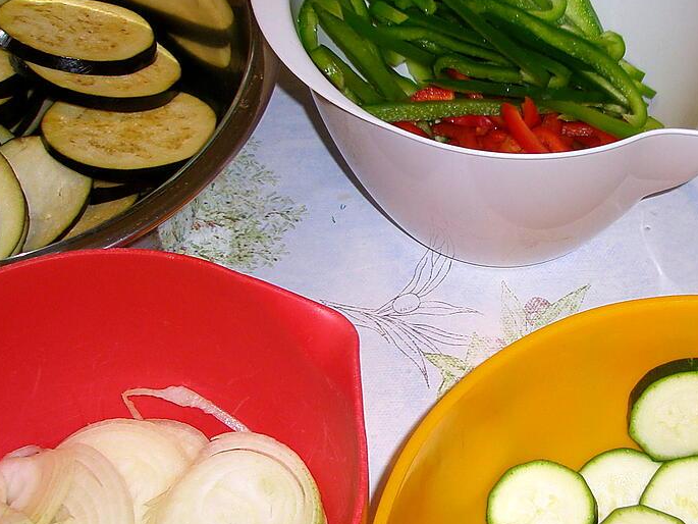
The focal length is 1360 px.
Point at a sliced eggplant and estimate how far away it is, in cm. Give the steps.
Location: (127, 135)
Edges: (46, 140), (213, 131)
Size in the image = sqrt((213 - 46)^2 + (140 - 131)^2) = 167 px
Physical size ≈ 8.2 cm
Distance from the camera = focal length * physical size / size in the image = 1360 * 8.2 / 167 = 66.8 cm
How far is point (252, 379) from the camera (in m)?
0.572
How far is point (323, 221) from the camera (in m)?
0.693
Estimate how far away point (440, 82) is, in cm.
66.3
